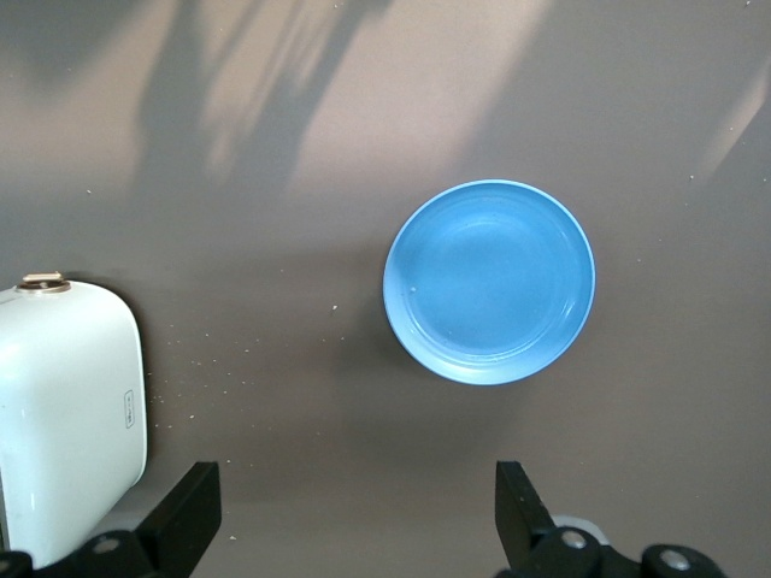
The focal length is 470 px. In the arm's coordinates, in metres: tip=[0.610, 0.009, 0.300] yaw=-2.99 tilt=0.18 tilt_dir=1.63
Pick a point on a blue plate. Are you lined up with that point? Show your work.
Blue plate: at (489, 282)
Spot straight below the gripper: (383, 278)
Gap right in the picture: about 0.105 m
Gap up in the picture: about -0.010 m
Picture right, in the arm's axes = (cos(yaw), sin(yaw)) = (cos(-2.99), sin(-2.99)) = (-0.989, -0.151)
Picture up, in the arm's axes = (-sin(yaw), cos(yaw)) = (0.151, -0.989)
Move = gap right * picture right + gap up * picture up = 0.105 * (-0.989, -0.151) + (-0.010) * (0.151, -0.989) = (-0.105, -0.006) m
Target = tip + move = (0.610, 0.009) + (-0.105, -0.006) = (0.505, 0.003) m
Distance to move = sqrt((-0.105)^2 + (-0.006)^2) = 0.105 m
Lined up (within 0.02 m)? 0.105 >= 0.02, so no
